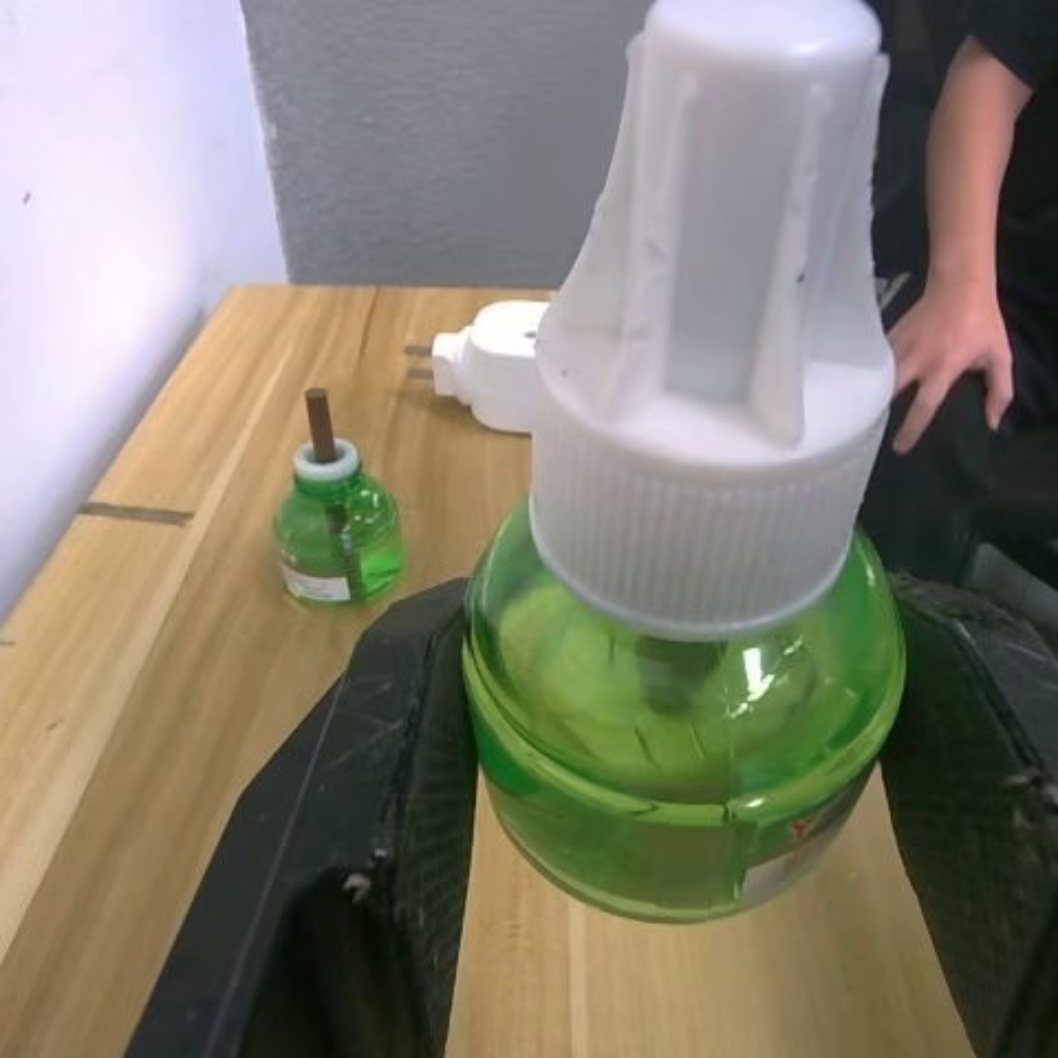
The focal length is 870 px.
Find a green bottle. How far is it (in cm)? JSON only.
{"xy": [684, 649], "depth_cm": 6.6}
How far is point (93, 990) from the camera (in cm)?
20.4
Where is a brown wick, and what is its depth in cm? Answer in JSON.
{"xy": [318, 406], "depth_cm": 27.1}
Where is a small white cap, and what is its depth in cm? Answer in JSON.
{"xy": [715, 358], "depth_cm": 5.7}
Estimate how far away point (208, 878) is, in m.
0.06
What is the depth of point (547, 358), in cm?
6.2
